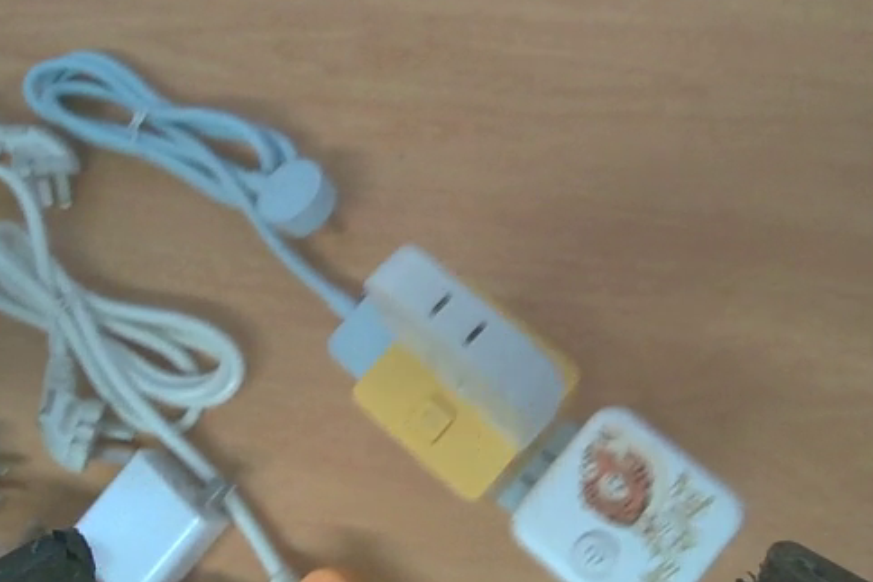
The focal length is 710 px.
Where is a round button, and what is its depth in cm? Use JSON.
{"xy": [594, 550], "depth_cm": 22.1}
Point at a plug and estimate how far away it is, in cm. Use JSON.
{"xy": [157, 518], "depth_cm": 30.5}
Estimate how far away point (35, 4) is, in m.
0.453
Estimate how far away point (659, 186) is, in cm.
34.7
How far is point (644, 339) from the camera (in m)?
0.325
